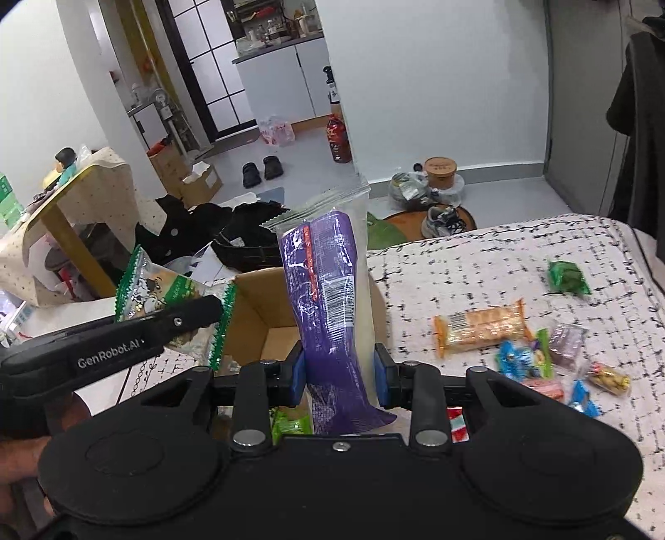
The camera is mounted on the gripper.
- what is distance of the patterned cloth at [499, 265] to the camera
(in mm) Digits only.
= 356
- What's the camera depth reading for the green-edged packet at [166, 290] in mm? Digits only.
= 175
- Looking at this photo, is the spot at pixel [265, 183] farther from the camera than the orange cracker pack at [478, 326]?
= yes
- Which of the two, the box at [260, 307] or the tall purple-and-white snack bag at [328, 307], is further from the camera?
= box
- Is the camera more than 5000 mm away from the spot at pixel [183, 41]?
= no
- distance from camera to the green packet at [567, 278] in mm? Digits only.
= 284
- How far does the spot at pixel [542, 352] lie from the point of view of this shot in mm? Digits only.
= 249
